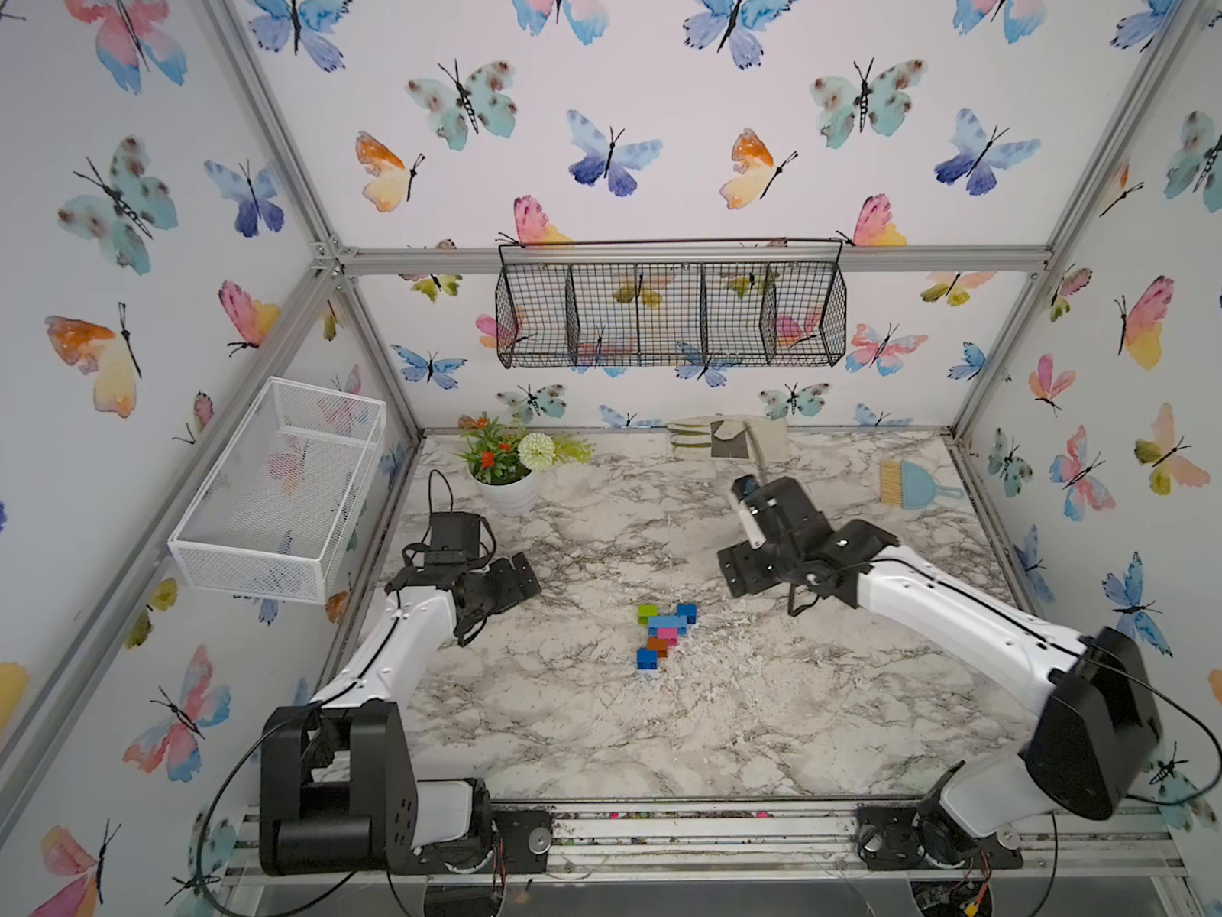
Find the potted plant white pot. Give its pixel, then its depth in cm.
(506, 462), 99.3 cm
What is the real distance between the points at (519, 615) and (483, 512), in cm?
23.7
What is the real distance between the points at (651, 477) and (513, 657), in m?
0.434
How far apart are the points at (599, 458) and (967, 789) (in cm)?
82.8
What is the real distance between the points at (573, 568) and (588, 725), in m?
0.275
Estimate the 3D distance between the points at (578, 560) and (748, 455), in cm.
41.3
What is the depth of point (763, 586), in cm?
75.4
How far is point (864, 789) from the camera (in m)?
0.799
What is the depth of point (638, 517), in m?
1.098
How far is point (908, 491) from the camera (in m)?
1.127
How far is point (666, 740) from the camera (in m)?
0.841
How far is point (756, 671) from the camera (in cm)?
90.6
